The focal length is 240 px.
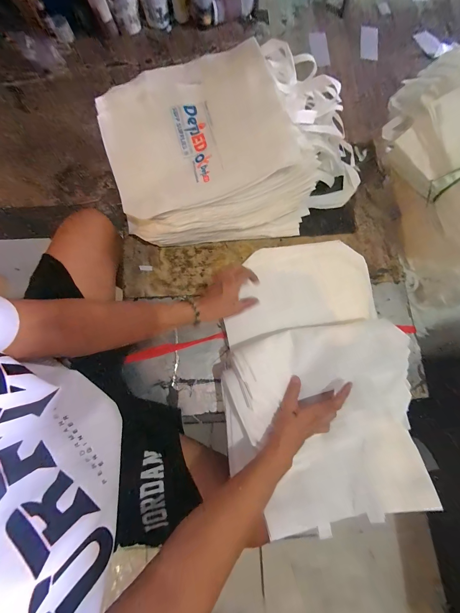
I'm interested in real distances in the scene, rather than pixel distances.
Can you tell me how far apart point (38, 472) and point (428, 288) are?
1.127 meters

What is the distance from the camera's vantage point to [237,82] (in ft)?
1.932

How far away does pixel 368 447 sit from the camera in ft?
1.511

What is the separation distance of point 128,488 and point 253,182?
0.639m

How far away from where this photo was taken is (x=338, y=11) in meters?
1.542

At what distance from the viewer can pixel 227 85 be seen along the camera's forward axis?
23.56 inches

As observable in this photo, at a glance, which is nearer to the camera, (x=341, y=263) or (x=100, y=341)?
(x=100, y=341)

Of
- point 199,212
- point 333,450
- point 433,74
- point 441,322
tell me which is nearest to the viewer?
point 333,450

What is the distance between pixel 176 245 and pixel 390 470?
692 millimetres

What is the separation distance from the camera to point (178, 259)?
68.3 centimetres

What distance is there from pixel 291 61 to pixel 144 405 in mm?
887

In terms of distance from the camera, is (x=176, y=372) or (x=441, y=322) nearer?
(x=176, y=372)

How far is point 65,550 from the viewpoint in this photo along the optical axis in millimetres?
218

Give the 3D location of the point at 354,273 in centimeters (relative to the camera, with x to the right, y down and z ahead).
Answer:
(32.1, -8.4, 62.5)

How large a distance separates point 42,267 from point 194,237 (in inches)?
13.53

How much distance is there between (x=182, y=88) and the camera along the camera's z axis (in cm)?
60.9

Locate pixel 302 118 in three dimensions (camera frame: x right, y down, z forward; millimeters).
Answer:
(169, -436, 566)

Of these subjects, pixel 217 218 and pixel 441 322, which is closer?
pixel 217 218

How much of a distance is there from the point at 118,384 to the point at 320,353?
46.3cm

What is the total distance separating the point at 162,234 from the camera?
60.5cm

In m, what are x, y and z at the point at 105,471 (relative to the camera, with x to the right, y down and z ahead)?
(-0.148, 0.195, 0.288)

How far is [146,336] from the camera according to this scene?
1.459 ft

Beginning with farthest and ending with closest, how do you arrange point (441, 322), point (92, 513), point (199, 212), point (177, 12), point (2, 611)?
point (177, 12), point (441, 322), point (199, 212), point (92, 513), point (2, 611)
